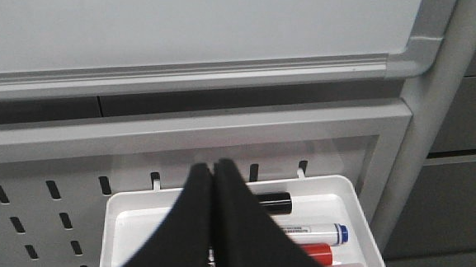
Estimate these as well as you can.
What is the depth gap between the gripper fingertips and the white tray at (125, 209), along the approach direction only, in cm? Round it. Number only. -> 20
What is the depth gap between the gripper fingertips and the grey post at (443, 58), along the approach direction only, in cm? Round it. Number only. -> 17
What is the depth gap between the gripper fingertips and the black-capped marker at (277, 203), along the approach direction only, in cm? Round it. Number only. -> 19
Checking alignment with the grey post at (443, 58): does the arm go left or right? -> right
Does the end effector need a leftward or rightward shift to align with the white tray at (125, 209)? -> left
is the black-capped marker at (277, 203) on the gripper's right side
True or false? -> True
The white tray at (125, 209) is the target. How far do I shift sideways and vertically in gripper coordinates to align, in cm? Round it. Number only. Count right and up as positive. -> -8, -16
